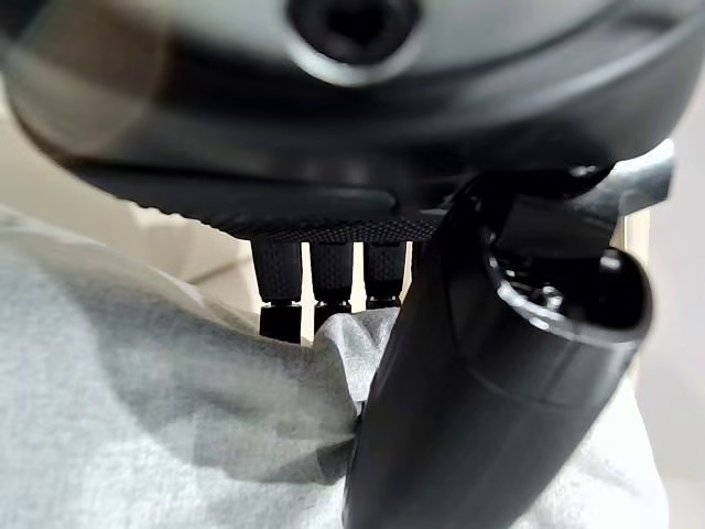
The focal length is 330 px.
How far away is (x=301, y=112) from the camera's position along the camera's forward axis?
0.058 m

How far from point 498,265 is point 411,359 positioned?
0.035m

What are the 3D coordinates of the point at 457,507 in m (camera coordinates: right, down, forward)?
(0.025, 0.063, 0.092)

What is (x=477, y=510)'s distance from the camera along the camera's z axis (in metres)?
0.092

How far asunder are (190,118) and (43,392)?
100 millimetres

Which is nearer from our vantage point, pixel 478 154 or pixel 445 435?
pixel 478 154

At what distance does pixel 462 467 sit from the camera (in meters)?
0.086

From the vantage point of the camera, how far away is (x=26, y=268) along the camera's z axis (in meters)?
0.114

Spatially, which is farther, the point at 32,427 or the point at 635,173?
the point at 32,427

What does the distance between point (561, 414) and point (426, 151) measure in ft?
0.208

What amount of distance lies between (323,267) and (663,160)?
99 millimetres

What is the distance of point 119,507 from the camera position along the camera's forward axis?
95 millimetres

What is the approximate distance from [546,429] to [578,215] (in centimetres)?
4.8

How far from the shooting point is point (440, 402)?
82 mm

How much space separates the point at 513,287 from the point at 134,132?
0.078 meters

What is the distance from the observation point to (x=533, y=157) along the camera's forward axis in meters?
0.061

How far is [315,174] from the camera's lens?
6.9cm

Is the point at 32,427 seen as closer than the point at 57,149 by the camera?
No

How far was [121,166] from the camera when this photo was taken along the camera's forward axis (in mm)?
72

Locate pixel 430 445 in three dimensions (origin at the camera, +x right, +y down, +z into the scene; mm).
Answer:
(16, 44, 88)

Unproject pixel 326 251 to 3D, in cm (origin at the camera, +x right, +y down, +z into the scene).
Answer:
(-1.6, -1.0, 12.6)
